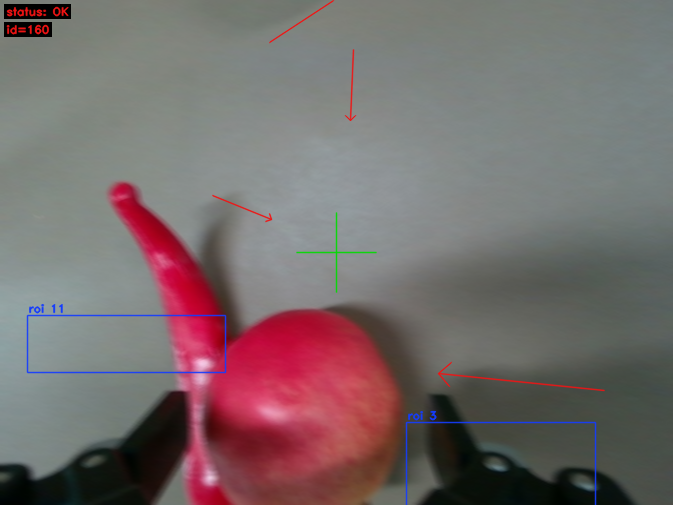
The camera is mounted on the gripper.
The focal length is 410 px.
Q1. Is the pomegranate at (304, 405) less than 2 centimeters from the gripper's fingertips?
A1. No.

